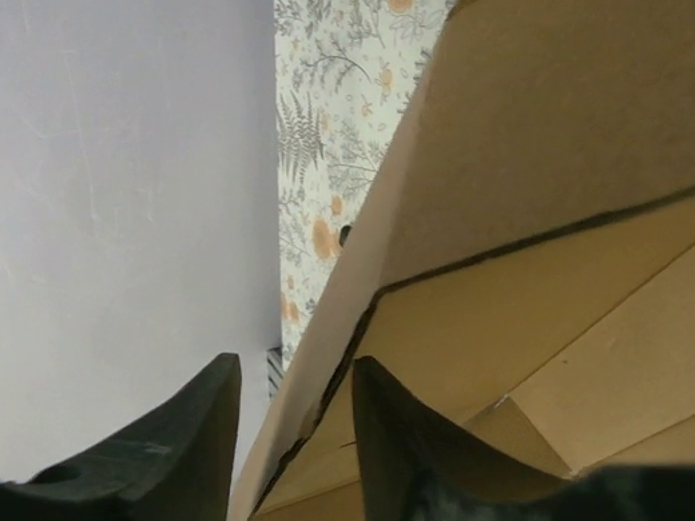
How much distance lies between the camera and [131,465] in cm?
7.3

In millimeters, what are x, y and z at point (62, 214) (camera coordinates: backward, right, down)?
(-637, -326, -53)

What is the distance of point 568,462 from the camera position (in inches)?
13.77

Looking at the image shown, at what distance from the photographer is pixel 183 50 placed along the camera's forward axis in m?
0.645

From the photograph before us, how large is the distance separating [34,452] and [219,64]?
0.548 meters

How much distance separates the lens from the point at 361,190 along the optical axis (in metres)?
0.522

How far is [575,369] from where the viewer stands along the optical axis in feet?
1.097

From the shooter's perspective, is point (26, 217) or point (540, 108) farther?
point (26, 217)

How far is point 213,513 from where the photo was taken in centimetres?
10.0

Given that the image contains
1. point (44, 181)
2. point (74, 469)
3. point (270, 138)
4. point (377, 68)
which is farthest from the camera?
point (270, 138)

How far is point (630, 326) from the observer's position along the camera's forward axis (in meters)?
0.301

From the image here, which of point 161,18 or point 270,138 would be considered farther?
point 270,138

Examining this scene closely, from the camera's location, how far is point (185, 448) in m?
0.081

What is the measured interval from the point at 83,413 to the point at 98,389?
0.129 ft

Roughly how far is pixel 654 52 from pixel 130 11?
24.40 inches

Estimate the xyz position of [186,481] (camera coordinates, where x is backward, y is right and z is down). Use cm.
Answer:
(-7.8, -2.3, 3.1)

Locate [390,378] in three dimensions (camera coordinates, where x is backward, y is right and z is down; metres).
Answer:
(-0.119, 0.009, 0.024)

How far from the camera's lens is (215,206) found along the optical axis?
72.4cm

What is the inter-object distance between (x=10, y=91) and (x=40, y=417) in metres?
0.401

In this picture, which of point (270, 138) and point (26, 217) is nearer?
point (26, 217)

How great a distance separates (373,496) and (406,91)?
0.371m

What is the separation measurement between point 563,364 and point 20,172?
1.858 feet

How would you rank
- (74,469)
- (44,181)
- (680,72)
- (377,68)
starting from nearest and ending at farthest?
(74,469), (680,72), (377,68), (44,181)
